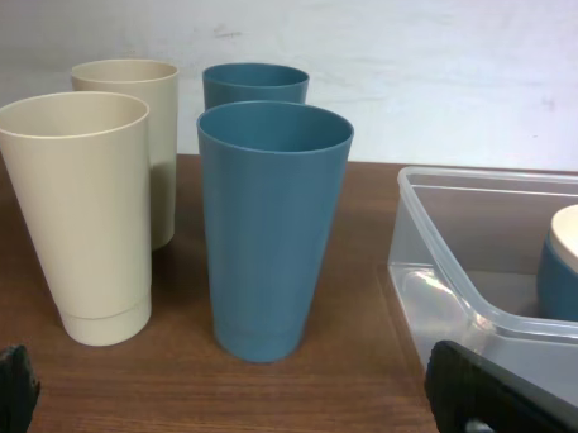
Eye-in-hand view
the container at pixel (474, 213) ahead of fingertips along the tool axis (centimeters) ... 25.9
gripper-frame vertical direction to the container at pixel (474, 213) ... down
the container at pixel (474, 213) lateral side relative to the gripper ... right
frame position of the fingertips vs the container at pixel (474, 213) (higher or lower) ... lower
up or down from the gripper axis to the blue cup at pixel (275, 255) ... down
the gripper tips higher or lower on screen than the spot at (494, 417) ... higher
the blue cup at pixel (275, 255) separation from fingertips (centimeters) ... 14.5
